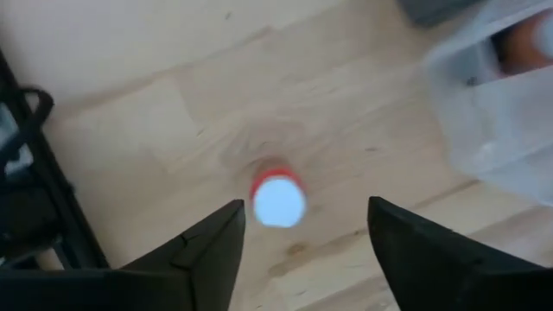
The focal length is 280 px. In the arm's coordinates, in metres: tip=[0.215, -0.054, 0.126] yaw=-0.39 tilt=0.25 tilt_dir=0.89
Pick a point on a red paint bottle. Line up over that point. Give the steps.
Red paint bottle: at (278, 198)
Where the gripper would land: (291, 184)
Error right in the image: about -0.008 m
Error up in the image: about -0.008 m
Image right, in the arm's axes = (cos(yaw), sin(yaw)) = (cos(-0.39), sin(-0.39)) = (0.925, -0.380)
Image up, in the arm's axes = (-sin(yaw), cos(yaw)) = (0.380, 0.925)
Move = error right * image right + error up * image up = -0.008 * (0.925, -0.380) + (-0.008) * (0.380, 0.925) = (-0.010, -0.004) m
Goal = tip + move = (0.215, -0.054) + (-0.010, -0.004) = (0.205, -0.058) m
Length of the move = sqrt((-0.010)^2 + (-0.004)^2) = 0.011 m
Lined up before the move (within 0.02 m)? 0.011 < 0.02, so yes
